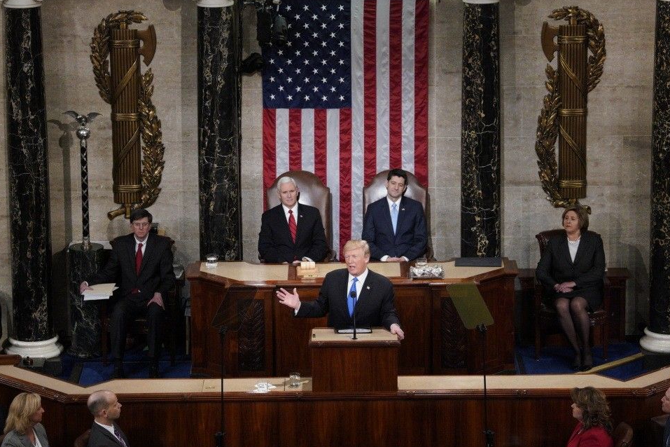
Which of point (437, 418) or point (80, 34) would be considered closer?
point (437, 418)

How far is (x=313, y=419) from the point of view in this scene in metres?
11.6

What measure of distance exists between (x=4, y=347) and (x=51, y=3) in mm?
3337

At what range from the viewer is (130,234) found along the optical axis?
15509 mm

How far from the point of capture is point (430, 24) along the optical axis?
15.5 m

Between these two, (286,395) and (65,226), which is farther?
(65,226)

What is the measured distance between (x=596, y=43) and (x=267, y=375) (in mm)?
4542

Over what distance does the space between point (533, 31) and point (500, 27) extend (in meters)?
0.33

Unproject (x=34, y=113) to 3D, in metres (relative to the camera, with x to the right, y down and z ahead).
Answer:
(-2.83, -1.04, 15.02)

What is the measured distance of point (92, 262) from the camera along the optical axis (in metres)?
15.1

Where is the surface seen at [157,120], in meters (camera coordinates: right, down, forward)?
(-1.72, -1.00, 15.51)

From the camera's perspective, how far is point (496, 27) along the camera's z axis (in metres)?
14.9

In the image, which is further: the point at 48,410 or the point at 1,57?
the point at 1,57

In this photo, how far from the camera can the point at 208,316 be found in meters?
14.4

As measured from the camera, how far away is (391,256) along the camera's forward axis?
15018 mm

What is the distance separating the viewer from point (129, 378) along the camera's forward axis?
13969mm

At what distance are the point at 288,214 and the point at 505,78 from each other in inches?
99.9

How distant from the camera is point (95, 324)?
15277mm

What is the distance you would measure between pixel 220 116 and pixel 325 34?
53.4 inches

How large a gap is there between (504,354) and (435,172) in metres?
2.23

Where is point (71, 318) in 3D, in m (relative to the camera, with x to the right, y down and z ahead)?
(-2.56, 0.92, 15.55)
